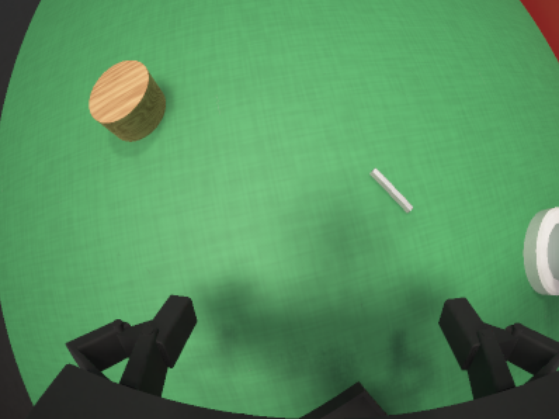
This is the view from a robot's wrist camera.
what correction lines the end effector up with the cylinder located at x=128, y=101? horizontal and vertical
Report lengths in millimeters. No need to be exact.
The offset is 132 mm left and 97 mm up.
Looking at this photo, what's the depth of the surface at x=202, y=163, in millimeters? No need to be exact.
Around 194 mm.
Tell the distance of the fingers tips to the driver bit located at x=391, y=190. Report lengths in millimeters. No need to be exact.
Roughly 122 mm.
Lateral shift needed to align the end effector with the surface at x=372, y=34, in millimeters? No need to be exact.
52 mm right, approximately.
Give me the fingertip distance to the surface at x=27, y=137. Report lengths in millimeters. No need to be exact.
Distance is 325 mm.
